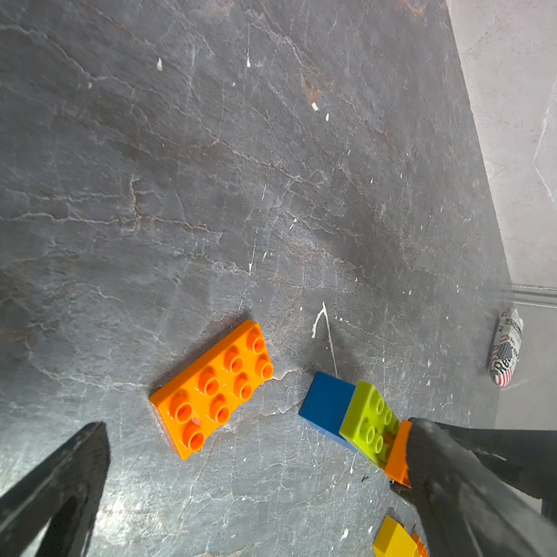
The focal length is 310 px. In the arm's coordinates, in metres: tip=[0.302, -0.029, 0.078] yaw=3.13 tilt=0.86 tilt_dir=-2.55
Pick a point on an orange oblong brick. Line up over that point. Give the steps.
Orange oblong brick: pixel (197, 401)
Where the gripper would land: (162, 384)
Error right in the picture ≈ 0.015 m
Error up in the picture ≈ -0.010 m
Picture right, in the arm's axes = (cos(yaw), sin(yaw)) = (cos(3.13), sin(3.13)) = (-1.000, 0.012)
Picture up, in the arm's axes = (-sin(yaw), cos(yaw)) = (-0.012, -1.000)
Move = error right * picture right + error up * picture up = 0.015 * (-1.000, 0.012) + (-0.010) * (-0.012, -1.000) = (-0.015, 0.010) m
New position = tip + move = (0.302, -0.029) + (-0.015, 0.010) = (0.287, -0.019) m
Distance to move = sqrt((-0.015)^2 + 0.010^2) = 0.018 m
Lined up already (within 0.02 m)? 0.018 < 0.02, so yes
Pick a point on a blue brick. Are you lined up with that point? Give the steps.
Blue brick: pixel (330, 393)
Where the gripper would land: (162, 384)
Error right in the picture ≈ 0.114 m
Error up in the picture ≈ -0.033 m
Picture right, in the arm's axes = (cos(yaw), sin(yaw)) = (cos(3.13), sin(3.13)) = (-1.000, 0.012)
Picture up, in the arm's axes = (-sin(yaw), cos(yaw)) = (-0.012, -1.000)
Move = error right * picture right + error up * picture up = 0.114 * (-1.000, 0.012) + (-0.033) * (-0.012, -1.000) = (-0.114, 0.034) m
New position = tip + move = (0.302, -0.029) + (-0.114, 0.034) = (0.188, 0.005) m
Distance to move = sqrt((-0.114)^2 + 0.034^2) = 0.119 m
Lined up (within 0.02 m)? 0.119 >= 0.02, so no
